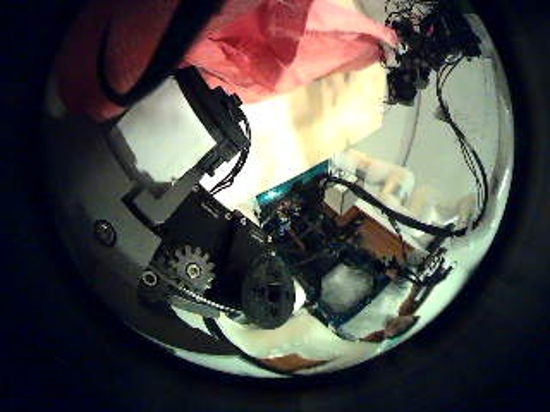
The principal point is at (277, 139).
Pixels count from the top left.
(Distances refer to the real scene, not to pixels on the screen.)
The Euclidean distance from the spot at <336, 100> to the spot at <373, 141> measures 1.038 m.
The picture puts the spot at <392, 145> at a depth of 0.907 m.
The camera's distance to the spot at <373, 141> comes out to 1.070 m.
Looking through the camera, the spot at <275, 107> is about 0.285 m away.
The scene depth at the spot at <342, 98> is 0.381 m.
